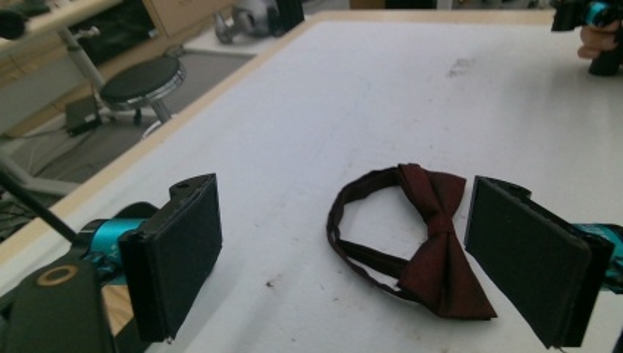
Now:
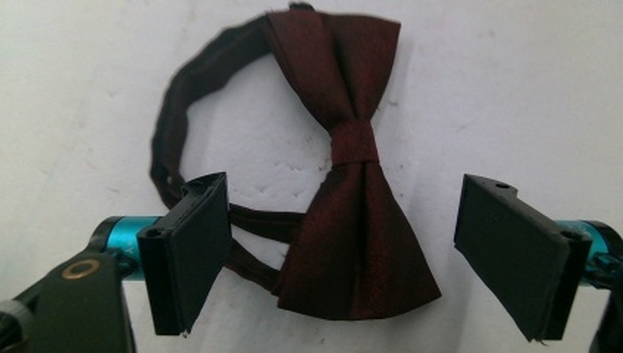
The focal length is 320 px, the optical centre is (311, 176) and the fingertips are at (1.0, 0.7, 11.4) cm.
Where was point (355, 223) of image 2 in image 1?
[442, 262]
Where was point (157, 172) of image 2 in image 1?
[330, 227]
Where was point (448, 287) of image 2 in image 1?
[503, 316]
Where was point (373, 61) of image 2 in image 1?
[452, 191]
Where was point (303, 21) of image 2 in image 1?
[416, 170]
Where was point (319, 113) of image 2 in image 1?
[423, 209]
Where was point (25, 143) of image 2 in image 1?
[248, 210]
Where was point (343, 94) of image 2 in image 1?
[436, 202]
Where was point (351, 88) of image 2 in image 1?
[441, 201]
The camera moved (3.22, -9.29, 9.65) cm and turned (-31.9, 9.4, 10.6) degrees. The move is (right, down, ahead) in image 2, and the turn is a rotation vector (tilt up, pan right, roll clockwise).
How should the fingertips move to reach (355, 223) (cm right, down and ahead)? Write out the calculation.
In image 1: (442, 262)
Lens distortion: small
With the camera's turn undone = (442, 262) rotated by (31.9, -9.4, -10.6) degrees = (382, 59)
Shift in y = 59 − 223 = -164 px
Pixels from centre = 59 − 176 = -117 px
Depth = (focal length × move down − pixels from centre × move ahead) / shift = (320 × (-9.29) − (-117) × 9.65) / (-164) = (-2972.8 − (-1129.05)) / (-164) = -1843.75 / (-164) = 11.2 cm
Right of the camera = (x − centre x) × depth / focal length = (355 − 311) × 11.2 / 320 = 1.5 cm
Down from the camera = (y − centre y) × depth / focal length = (223 − 176) × 11.2 / 320 = 1.6 cm
From the fingertips = (right, down, depth) − fingertips = (1.5, 1.6, 11.2) − (1.0, 0.7, 11.4) = (0.5, 0.9, -0.2) cm
Between the fingers? yes
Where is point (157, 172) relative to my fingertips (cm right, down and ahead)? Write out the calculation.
In image 1: (330, 227)
Lens distortion: small
With the camera's turn undone = (330, 227) rotated by (31.9, -9.4, -10.6) degrees = (268, 42)
Shift in y = 42 − 172 = -130 px
Pixels from centre = 42 − 176 = -134 px
Depth = (focal length × move down − pixels from centre × move ahead) / shift = (320 × (-9.29) − (-134) × 9.65) / (-130) = (-2972.8 − (-1293.1)) / (-130) = -1679.7 / (-130) = 12.9 cm
Right of the camera = (x − centre x) × depth / focal length = (157 − 311) × 12.9 / 320 = -6.2 cm
Down from the camera = (y − centre y) × depth / focal length = (172 − 176) × 12.9 / 320 = -0.2 cm
From the fingertips = (right, down, depth) − fingertips = (-6.2, -0.2, 12.9) − (1.0, 0.7, 11.4) = (-7.2, -0.9, 1.5) cm
Between the fingers? no
